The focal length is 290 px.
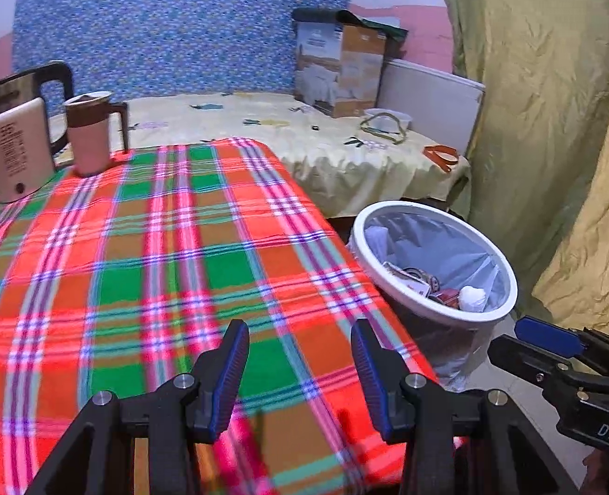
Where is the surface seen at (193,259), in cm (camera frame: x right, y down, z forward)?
(-10.9, 1.2, 26.6)

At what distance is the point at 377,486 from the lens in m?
0.13

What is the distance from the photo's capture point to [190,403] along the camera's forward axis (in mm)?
68

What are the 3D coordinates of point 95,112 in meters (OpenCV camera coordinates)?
(-0.332, -0.217, 0.327)

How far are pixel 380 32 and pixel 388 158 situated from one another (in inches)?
33.31

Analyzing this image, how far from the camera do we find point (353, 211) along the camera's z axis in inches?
34.88

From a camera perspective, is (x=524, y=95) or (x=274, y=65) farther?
(x=274, y=65)

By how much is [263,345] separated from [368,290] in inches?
4.60

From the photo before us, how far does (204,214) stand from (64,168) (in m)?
0.36

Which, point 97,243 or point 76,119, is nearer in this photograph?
point 97,243

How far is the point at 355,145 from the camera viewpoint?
0.88m

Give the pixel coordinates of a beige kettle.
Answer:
(17, 154)

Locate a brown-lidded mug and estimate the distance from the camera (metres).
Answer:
[89,135], 0.341 metres

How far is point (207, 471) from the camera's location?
0.400 feet

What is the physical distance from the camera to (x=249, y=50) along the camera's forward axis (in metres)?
1.28

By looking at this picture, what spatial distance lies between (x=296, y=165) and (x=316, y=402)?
2.125 feet

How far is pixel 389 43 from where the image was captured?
1.23 m

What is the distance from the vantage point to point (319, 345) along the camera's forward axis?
0.21 m

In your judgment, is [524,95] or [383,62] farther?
[383,62]
